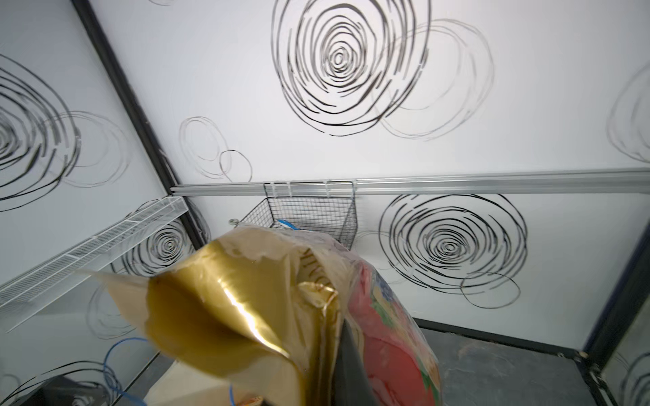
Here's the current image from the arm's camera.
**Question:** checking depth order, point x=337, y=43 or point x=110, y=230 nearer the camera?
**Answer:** Point x=337, y=43

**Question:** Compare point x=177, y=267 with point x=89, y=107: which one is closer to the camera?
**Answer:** Point x=177, y=267

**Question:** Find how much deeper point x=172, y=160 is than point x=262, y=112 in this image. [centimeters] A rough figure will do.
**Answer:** 22 centimeters

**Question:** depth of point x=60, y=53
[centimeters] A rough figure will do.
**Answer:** 58 centimeters

